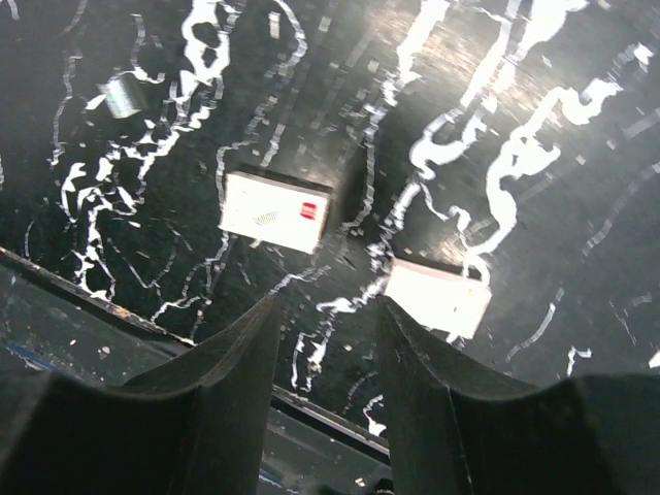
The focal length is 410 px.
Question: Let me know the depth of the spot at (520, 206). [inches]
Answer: 8.2

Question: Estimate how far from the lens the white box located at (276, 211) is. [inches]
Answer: 8.3

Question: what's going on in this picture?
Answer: two dark gripper fingers are reaching over a shiny, marble-patterned surface with two small pale rectangular objects and a little greenish object on it.

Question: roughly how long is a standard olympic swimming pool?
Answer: 50 metres

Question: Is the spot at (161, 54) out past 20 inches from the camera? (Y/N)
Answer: N

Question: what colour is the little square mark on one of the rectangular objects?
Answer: red

